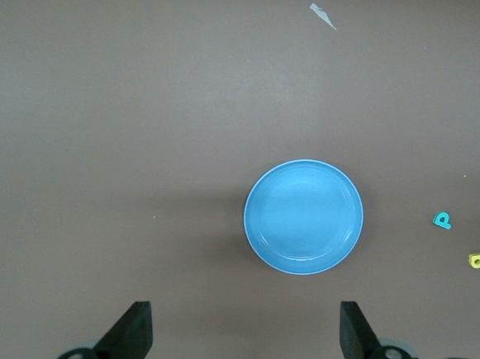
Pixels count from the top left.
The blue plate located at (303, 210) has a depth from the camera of 54cm.
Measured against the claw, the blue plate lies right.
